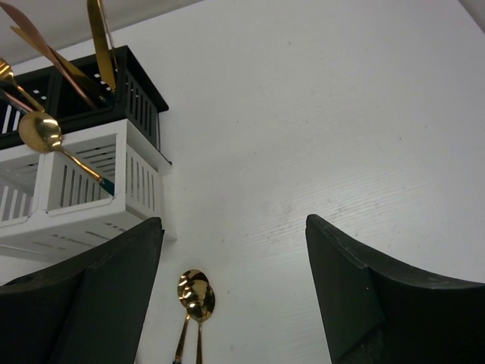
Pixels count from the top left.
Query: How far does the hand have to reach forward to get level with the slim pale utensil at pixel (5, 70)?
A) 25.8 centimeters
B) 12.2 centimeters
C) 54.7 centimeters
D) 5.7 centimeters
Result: A)
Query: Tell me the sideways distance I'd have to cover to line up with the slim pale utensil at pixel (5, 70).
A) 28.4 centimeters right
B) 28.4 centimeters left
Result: B)
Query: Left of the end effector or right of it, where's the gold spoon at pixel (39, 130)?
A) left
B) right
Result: A)
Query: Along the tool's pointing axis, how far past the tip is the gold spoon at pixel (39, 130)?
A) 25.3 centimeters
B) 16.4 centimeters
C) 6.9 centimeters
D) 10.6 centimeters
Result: B)
